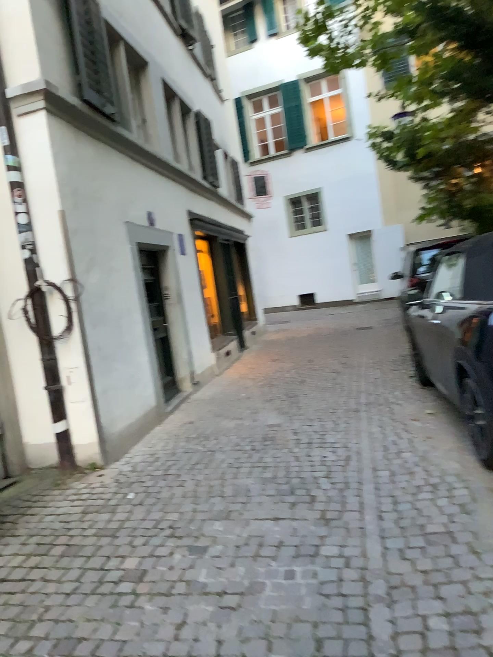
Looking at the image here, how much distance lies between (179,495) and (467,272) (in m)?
2.42

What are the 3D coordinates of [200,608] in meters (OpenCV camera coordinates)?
(-0.19, 1.20, 2.29)

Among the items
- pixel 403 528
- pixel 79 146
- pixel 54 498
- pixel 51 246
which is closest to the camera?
pixel 403 528

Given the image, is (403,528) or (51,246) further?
(51,246)

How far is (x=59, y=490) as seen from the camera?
390cm

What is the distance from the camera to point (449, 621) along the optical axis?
201 centimetres

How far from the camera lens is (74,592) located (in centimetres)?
252

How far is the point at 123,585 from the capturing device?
8.34 feet

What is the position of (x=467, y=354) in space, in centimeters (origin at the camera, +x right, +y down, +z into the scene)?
(132, 19, 325)

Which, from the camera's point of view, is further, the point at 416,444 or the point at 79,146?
the point at 79,146

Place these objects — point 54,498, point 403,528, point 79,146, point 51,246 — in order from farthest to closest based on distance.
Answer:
point 79,146, point 51,246, point 54,498, point 403,528

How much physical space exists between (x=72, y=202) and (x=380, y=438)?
302 cm

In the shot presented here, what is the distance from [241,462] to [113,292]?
1.90 m

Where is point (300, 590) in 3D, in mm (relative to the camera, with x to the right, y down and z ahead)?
(234, 1143, 2328)

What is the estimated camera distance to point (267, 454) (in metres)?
4.18

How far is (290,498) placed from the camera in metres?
3.31

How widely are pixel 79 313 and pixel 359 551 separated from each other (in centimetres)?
272

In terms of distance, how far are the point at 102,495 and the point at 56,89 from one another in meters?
3.05

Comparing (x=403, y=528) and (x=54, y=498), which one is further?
(x=54, y=498)

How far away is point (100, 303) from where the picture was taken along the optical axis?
15.0 feet

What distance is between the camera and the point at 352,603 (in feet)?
7.21

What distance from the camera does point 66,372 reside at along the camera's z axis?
4281 mm

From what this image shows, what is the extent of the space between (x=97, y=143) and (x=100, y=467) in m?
2.78
